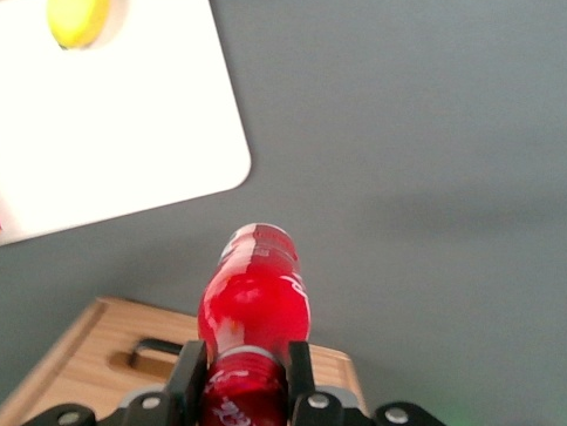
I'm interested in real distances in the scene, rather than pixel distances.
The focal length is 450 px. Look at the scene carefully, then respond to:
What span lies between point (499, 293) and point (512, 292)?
0.66 inches

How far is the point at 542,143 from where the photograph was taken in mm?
535

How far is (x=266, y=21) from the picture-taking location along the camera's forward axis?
1.591 ft

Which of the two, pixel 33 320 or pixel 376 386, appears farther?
pixel 376 386

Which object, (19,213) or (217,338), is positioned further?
(19,213)

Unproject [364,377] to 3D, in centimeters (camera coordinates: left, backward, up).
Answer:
(-11.0, -61.7, -22.3)

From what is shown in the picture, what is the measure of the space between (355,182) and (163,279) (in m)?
0.267

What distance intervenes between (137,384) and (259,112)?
31.2 centimetres

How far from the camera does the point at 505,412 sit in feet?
2.111

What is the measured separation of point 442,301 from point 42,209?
0.512m

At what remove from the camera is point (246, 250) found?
0.201 m

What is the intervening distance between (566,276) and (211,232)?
455 millimetres

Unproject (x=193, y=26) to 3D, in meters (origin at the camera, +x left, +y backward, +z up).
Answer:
(0.097, -0.482, 0.201)

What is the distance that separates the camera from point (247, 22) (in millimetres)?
485

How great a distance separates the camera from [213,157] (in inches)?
20.60

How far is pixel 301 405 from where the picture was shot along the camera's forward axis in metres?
0.107

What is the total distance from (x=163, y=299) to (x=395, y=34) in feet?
1.375

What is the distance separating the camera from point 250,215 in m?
0.546

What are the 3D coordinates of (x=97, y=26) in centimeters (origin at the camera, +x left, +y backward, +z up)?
(18.9, -45.0, 19.0)

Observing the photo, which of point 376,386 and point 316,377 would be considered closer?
point 316,377

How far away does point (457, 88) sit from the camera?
51.3 centimetres

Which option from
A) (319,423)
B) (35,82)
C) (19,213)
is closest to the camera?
(319,423)

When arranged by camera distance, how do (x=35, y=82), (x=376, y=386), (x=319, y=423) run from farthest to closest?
(x=376, y=386)
(x=35, y=82)
(x=319, y=423)
